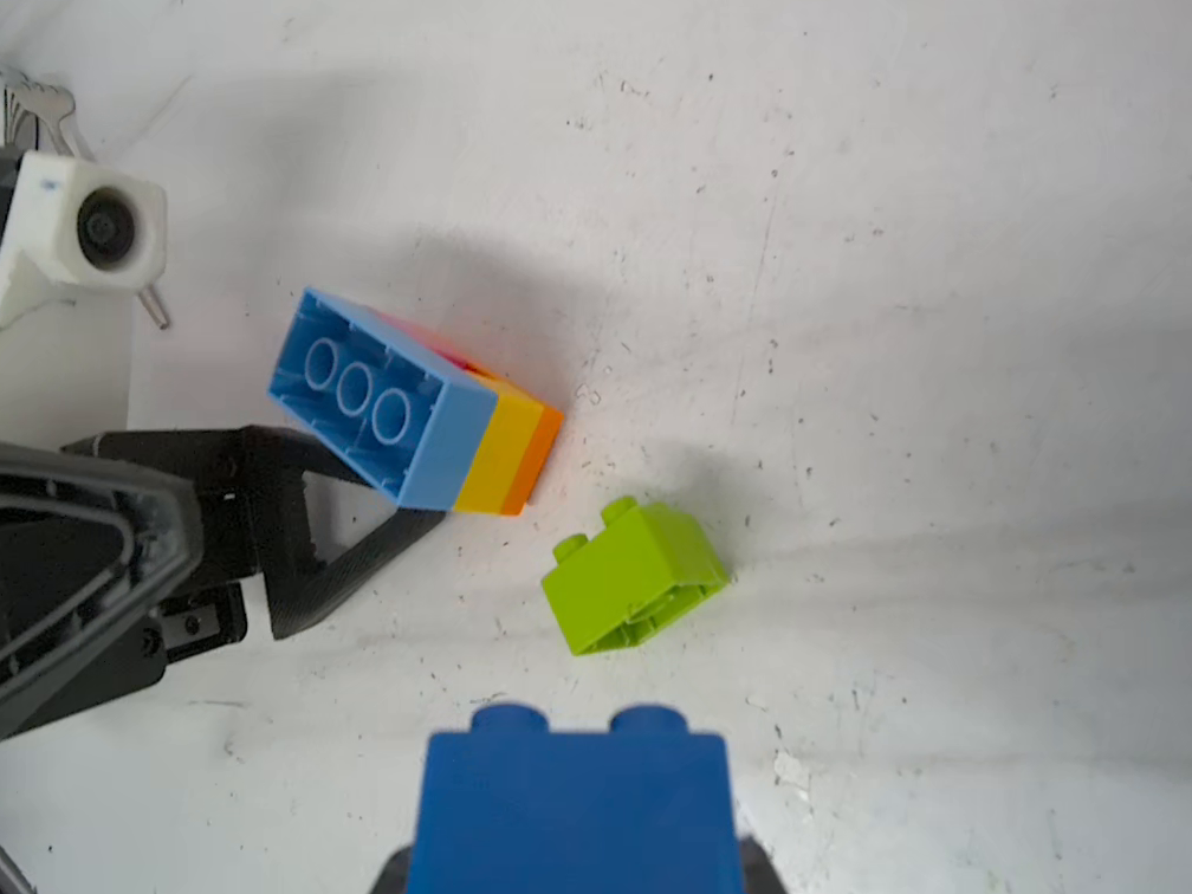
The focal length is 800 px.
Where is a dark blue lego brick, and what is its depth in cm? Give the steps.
Position in the image: (576, 885)
Opposite edges: (413, 851), (741, 871)
Apparent size = √((741 − 413)² + (871 − 851)²) = 329 px
Physical size ≈ 3.1 cm
Depth = focal length × physical size / apparent size = 800 × 3.1 / 329 = 7.5 cm
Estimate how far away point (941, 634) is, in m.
0.171
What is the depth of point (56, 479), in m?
0.175
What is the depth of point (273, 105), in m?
0.333
